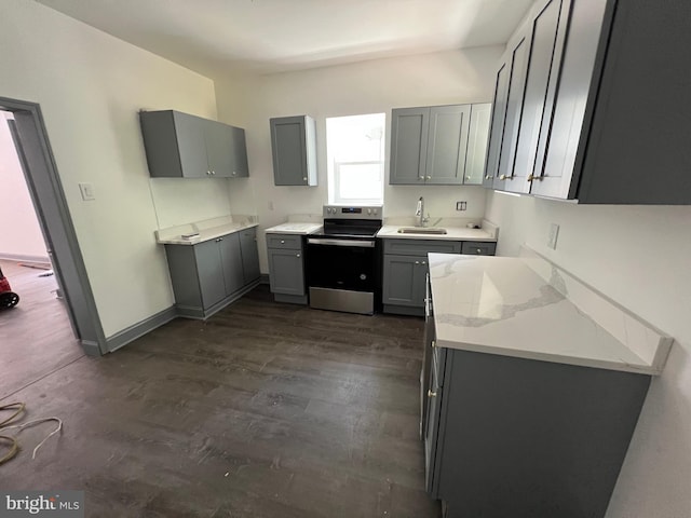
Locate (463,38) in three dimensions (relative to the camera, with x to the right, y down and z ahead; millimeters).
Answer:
(1095, -2045, 2613)

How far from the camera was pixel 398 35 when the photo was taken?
2.52m

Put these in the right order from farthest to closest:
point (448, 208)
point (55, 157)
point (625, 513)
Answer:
point (448, 208) → point (55, 157) → point (625, 513)

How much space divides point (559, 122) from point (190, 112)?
3.69 m

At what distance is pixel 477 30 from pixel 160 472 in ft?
12.8

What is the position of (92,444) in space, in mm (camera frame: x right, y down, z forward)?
(-1474, 1078, 1643)

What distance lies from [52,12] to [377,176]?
301 cm

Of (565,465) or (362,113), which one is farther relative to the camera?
(362,113)

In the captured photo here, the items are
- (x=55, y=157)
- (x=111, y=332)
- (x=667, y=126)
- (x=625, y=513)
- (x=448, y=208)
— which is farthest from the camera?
(x=448, y=208)

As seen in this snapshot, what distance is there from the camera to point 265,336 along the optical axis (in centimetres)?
276

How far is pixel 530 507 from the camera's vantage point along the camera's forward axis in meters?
1.09

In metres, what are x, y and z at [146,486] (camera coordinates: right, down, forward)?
(-1.00, 1.14, 1.41)

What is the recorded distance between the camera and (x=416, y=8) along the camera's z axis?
6.89 feet

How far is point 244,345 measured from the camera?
8.52 ft

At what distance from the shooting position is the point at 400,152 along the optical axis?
2.96m

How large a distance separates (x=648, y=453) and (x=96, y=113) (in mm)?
3865

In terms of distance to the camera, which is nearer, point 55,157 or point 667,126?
point 667,126

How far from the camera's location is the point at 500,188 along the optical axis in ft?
5.55

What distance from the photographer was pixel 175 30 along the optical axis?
238 centimetres

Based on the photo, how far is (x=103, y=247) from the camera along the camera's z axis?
2.46m

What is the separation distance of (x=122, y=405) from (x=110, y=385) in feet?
0.99

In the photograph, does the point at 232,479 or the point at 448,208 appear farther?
the point at 448,208

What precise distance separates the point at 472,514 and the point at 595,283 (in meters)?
1.09
